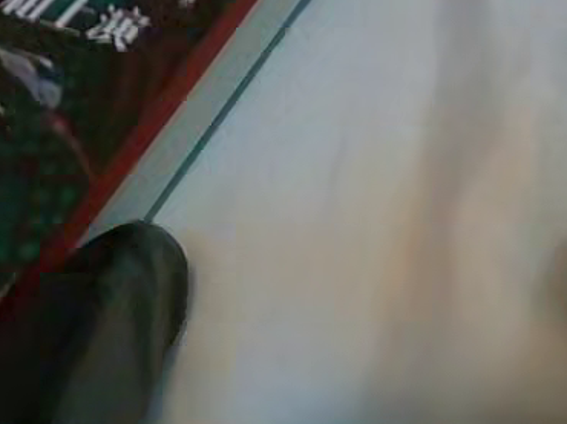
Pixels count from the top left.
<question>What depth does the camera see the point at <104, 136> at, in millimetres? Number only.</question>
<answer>105</answer>
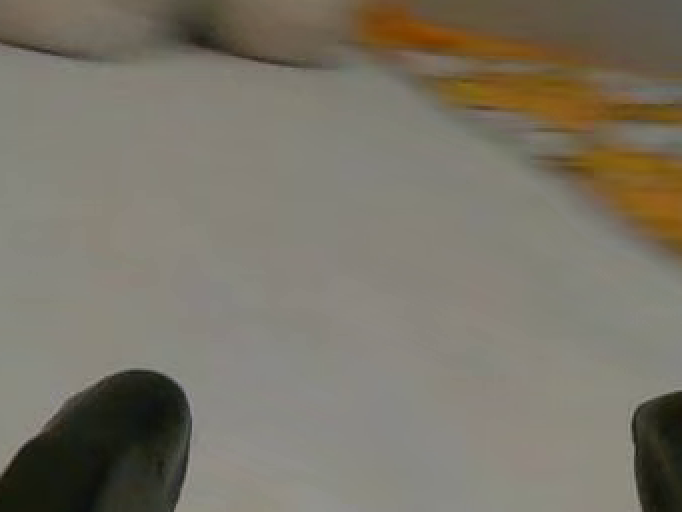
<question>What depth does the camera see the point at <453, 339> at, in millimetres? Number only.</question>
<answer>489</answer>
